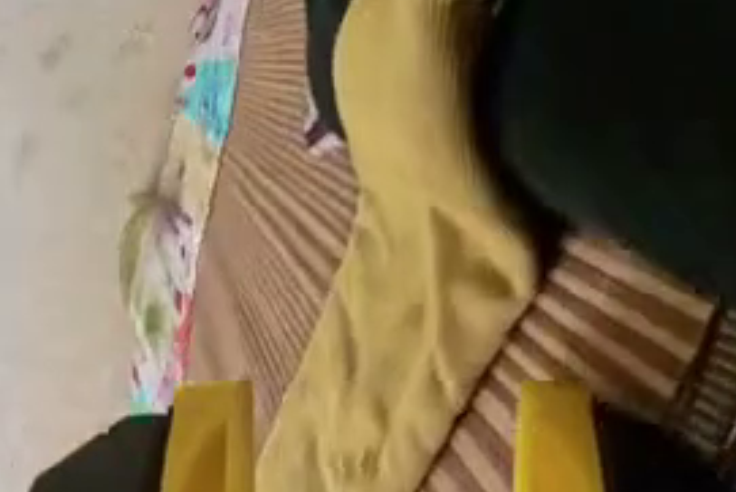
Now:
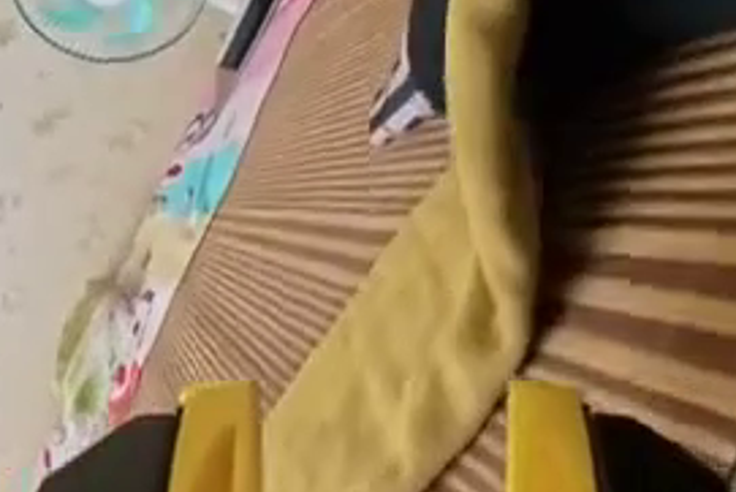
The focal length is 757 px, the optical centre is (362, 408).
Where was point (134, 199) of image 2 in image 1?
[159, 103]
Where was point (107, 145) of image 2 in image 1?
[119, 59]
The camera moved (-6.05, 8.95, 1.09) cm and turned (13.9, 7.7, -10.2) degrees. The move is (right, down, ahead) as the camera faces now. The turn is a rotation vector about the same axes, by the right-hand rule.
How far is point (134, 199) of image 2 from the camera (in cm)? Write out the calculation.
Same point in image 1: (159, 103)
Lens distortion: too large to triangulate
Depth by eye: about 152.6 cm
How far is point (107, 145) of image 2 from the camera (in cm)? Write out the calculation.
Same point in image 1: (119, 59)
Lens distortion: too large to triangulate
Depth by eye: about 147.6 cm
